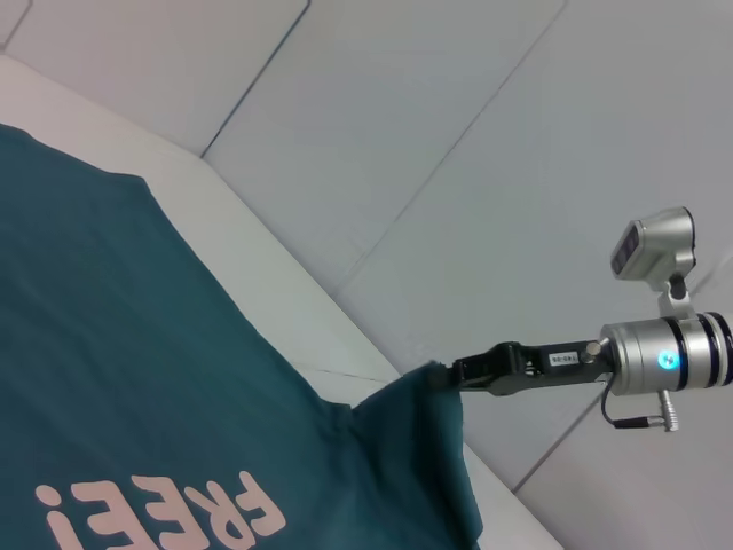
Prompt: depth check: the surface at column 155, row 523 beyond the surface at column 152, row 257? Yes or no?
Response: no

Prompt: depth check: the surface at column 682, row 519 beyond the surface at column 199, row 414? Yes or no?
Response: yes

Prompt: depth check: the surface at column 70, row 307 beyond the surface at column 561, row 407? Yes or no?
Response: no

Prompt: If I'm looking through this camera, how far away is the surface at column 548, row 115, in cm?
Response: 91 cm

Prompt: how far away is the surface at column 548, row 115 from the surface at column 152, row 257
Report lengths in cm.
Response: 54 cm

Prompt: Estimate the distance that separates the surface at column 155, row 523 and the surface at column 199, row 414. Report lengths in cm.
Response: 13 cm

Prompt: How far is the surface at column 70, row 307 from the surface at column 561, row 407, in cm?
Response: 60 cm

